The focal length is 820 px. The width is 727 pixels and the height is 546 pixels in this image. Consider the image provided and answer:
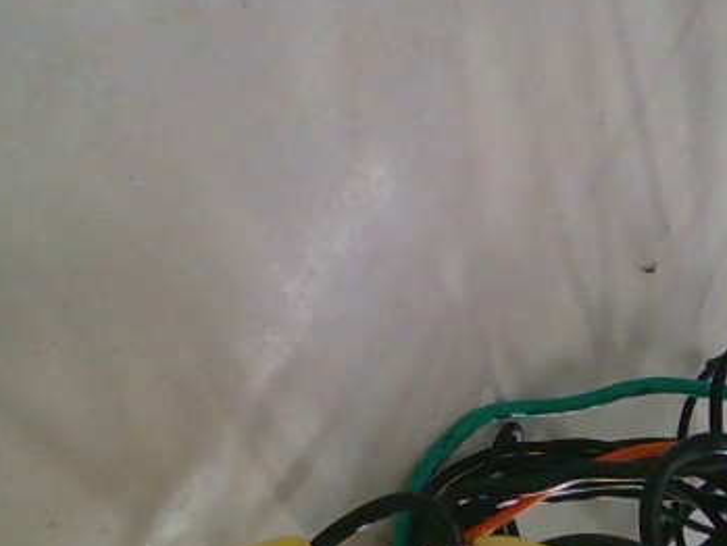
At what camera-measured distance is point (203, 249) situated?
10.3cm

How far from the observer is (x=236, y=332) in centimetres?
10.8

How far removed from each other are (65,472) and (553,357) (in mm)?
79

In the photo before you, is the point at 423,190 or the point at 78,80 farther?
the point at 423,190

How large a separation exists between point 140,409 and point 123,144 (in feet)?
0.107

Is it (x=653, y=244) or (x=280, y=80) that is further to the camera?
(x=653, y=244)

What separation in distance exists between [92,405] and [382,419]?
43 mm

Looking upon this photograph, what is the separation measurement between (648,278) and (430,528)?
0.208ft

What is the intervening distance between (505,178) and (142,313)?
5.8 cm

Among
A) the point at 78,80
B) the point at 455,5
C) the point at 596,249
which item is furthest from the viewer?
the point at 596,249

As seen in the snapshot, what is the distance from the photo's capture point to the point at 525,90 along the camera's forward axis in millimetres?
125

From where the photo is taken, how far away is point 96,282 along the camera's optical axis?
9.7 cm

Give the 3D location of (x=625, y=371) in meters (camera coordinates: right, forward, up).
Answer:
(0.048, 0.150, -0.018)

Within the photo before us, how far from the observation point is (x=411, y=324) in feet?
0.400

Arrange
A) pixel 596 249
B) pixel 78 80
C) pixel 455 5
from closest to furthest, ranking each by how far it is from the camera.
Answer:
pixel 78 80
pixel 455 5
pixel 596 249

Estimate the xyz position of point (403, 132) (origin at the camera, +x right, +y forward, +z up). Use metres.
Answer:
(0.006, 0.115, 0.020)

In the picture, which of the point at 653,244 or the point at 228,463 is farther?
the point at 653,244

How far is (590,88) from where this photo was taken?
0.132 meters

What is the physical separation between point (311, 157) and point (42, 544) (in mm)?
59

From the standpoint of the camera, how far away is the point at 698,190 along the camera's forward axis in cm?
15.1

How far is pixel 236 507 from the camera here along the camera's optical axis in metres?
0.113

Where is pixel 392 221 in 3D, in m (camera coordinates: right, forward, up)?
(0.004, 0.117, 0.007)

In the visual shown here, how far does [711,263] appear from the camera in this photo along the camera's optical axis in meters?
0.157
